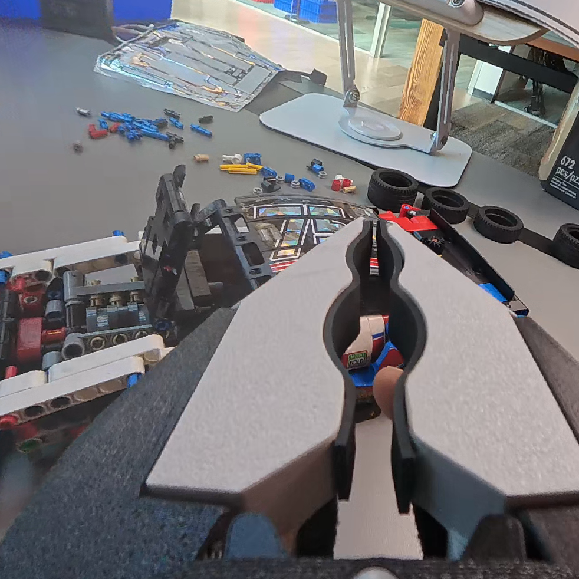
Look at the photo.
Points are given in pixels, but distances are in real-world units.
* **point (86,73) ↔ point (573,500) distance:** 24 inches
* **farther from viewpoint point (105,230) vs point (573,500):** Point (105,230)
* **depth reading for point (128,219):** 13 inches
* **depth order point (396,245) vs point (86,73) - farther:** Point (86,73)
* **foreground pick, point (398,388) vs point (517,103):** Point (398,388)
* **Euclidean distance point (396,245) to point (517,103):** 165 inches
